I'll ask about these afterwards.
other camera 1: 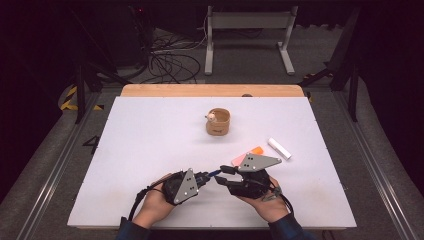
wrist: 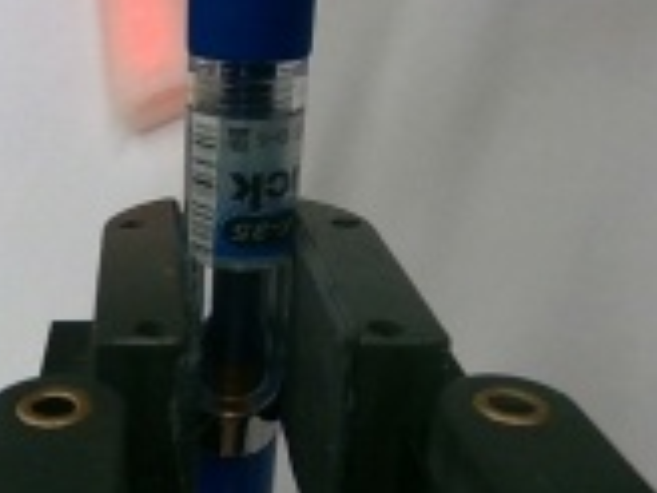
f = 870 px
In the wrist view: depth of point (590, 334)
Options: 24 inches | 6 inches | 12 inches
6 inches
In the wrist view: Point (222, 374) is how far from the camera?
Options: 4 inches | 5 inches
4 inches
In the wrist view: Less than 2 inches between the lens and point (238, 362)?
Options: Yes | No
No
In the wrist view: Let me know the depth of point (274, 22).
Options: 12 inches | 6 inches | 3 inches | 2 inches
3 inches
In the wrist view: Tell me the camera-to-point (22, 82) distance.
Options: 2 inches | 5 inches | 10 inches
10 inches
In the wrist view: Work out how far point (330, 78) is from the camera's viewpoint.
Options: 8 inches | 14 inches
8 inches
